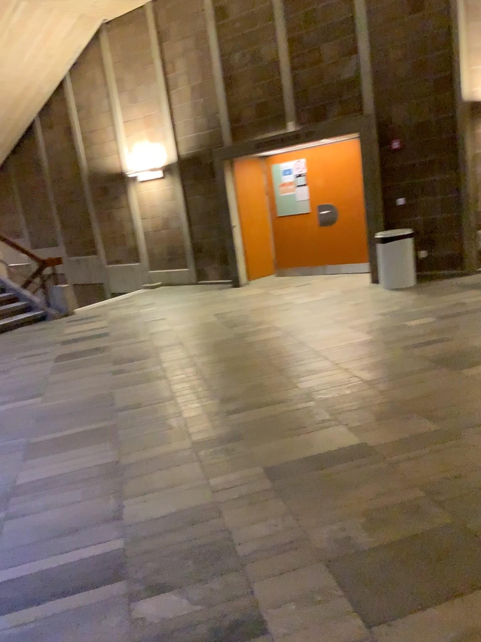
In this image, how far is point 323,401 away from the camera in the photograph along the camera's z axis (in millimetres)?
3623

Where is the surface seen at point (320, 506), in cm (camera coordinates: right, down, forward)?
(37, 88, 243)

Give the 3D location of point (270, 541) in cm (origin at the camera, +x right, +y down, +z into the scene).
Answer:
(13, 96, 224)

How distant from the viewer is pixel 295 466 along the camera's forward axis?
283cm

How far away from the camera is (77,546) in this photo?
94.3 inches

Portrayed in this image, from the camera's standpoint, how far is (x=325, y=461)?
2.83 metres

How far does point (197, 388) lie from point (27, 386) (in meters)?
1.80

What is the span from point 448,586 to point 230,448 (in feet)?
4.94

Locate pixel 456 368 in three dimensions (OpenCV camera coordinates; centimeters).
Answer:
(155, 39, 381)

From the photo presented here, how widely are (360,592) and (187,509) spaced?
97 cm

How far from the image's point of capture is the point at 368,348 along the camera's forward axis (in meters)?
4.56

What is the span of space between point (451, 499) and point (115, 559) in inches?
58.2

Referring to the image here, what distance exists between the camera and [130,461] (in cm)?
315

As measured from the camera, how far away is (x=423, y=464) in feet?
8.68

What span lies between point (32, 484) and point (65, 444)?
19.8 inches

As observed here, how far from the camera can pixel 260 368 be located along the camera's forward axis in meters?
4.44

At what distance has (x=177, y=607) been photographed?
195cm

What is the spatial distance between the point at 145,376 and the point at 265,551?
271cm
